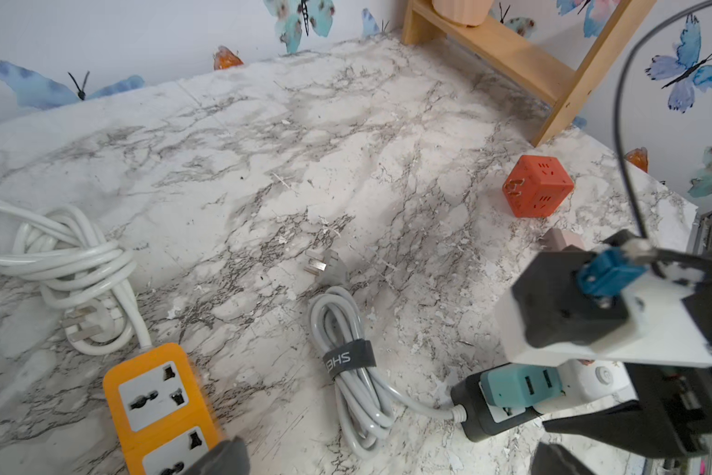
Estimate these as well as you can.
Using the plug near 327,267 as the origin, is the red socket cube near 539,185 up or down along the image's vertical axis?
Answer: up
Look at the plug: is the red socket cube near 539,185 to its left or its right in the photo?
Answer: right
